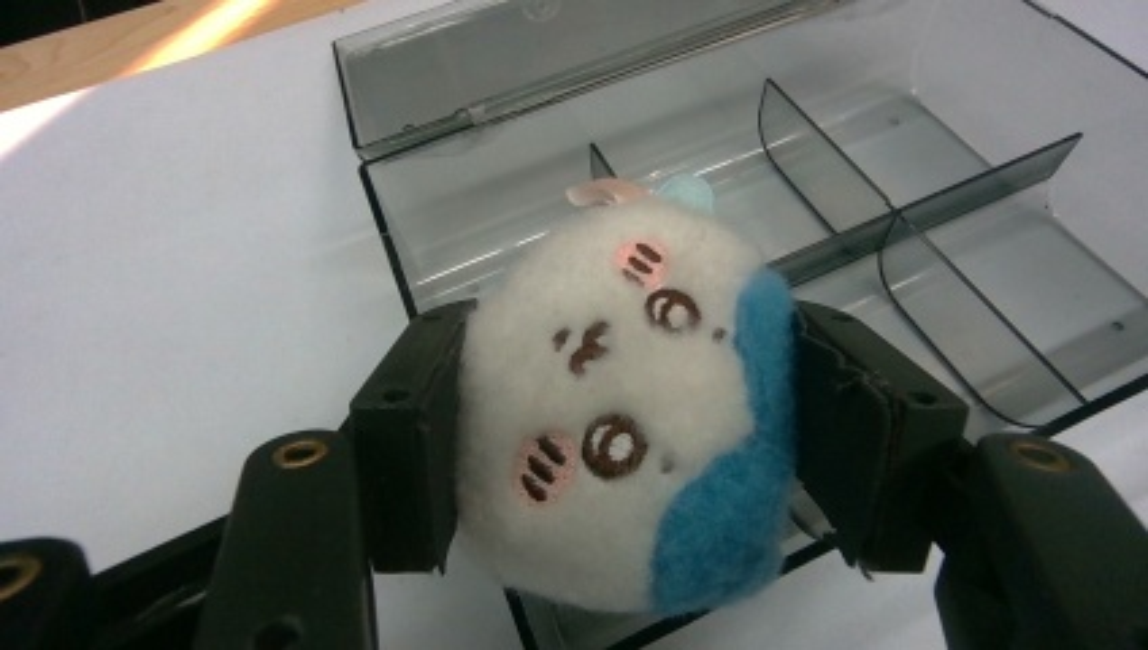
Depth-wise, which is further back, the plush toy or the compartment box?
The compartment box.
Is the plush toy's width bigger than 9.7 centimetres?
No.
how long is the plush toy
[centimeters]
6.5 centimetres.
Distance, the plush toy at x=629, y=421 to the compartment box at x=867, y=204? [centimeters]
12.3 centimetres.
